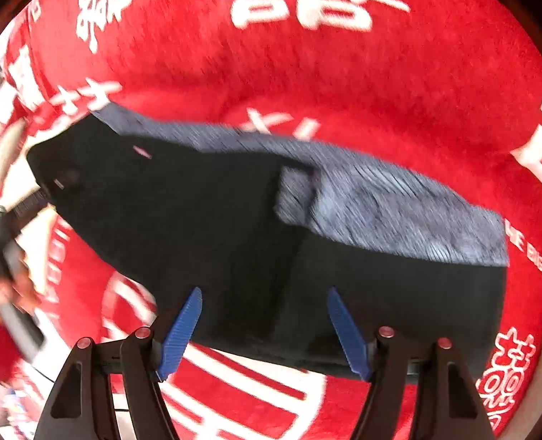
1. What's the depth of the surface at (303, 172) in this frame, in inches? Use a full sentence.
Along the camera's viewing axis, the surface at (303, 172) is 6.9 in out.
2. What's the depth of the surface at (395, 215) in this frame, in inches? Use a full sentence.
Along the camera's viewing axis, the surface at (395, 215) is 5.6 in out.
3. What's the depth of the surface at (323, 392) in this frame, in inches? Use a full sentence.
Along the camera's viewing axis, the surface at (323, 392) is 5.5 in out.
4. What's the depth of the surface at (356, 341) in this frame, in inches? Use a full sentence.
Along the camera's viewing axis, the surface at (356, 341) is 2.8 in out.
